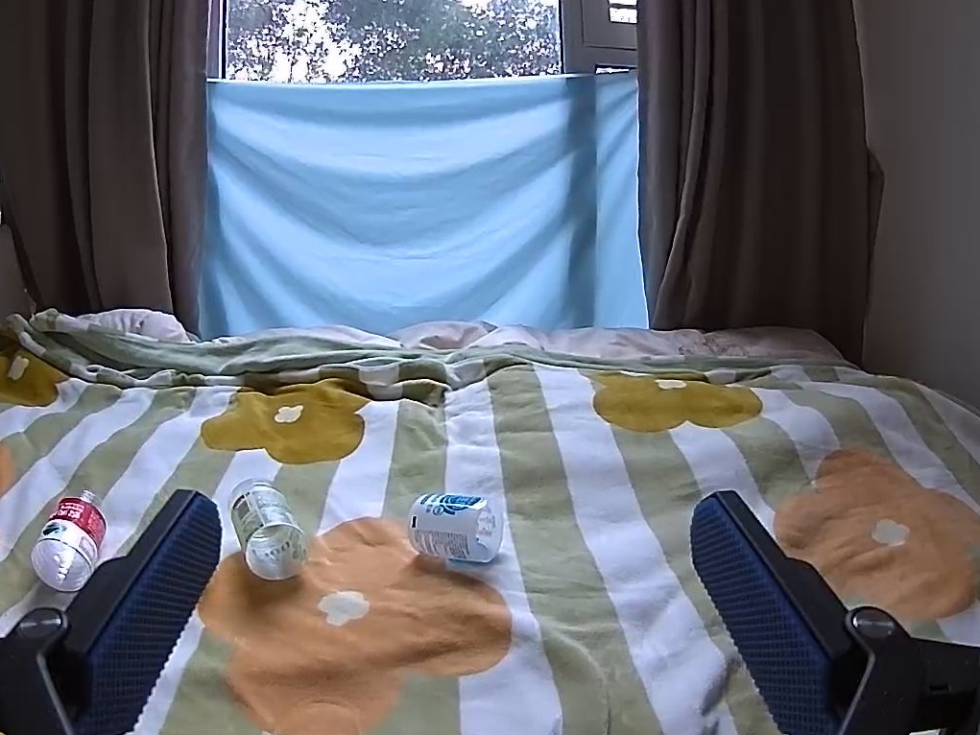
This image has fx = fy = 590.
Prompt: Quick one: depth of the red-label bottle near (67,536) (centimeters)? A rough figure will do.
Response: Its depth is about 46cm.

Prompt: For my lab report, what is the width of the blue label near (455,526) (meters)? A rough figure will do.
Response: 0.09m, roughly.

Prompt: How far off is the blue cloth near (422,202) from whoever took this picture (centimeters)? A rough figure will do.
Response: I'd estimate 136cm.

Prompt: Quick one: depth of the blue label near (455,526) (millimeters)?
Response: 519mm or so.

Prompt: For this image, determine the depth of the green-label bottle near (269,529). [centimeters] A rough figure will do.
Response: 50cm from the camera.

